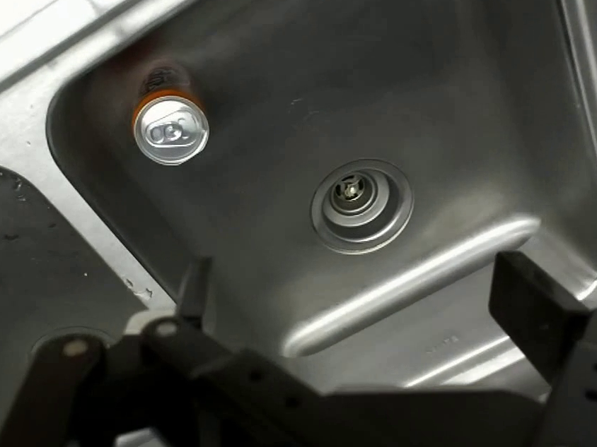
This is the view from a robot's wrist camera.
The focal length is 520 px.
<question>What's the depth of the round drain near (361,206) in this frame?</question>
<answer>It's 588 mm away.</answer>
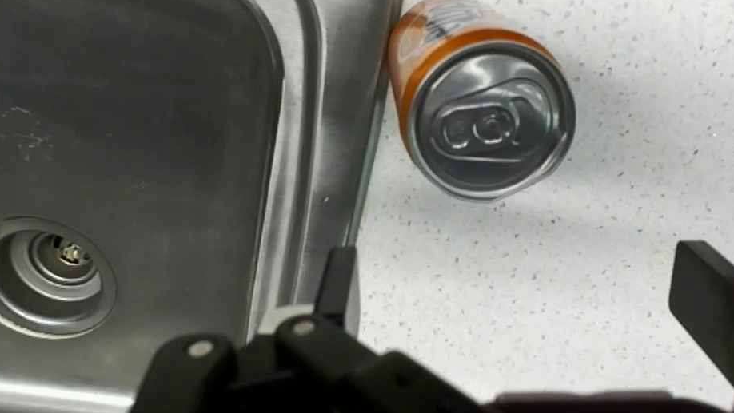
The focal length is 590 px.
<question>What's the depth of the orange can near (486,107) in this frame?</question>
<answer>It's 181 mm away.</answer>
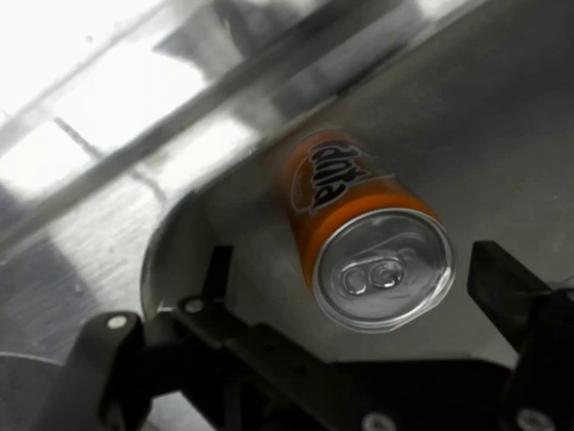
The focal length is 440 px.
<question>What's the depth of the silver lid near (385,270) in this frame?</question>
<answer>It's 161 mm away.</answer>
